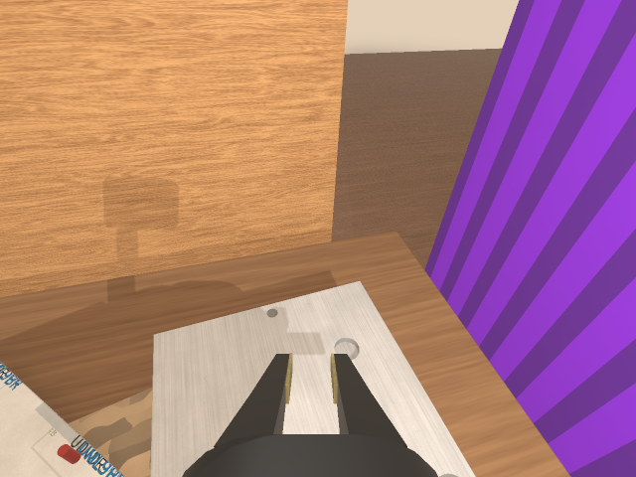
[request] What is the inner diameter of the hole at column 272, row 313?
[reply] about 0.9 cm
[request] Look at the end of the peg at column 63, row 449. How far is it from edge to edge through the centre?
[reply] about 0.7 cm
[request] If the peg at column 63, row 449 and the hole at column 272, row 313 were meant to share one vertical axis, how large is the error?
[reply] about 16.8 cm
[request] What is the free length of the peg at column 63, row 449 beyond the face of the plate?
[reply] about 1.9 cm
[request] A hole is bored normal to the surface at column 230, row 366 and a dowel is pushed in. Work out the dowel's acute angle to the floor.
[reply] about 90 degrees
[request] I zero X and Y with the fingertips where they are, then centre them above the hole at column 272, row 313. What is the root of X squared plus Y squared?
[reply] about 9.3 cm
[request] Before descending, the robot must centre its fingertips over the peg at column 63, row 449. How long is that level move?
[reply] about 17.5 cm
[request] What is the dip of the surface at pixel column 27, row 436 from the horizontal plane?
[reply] about 0 degrees
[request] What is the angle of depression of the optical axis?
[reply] about 41 degrees
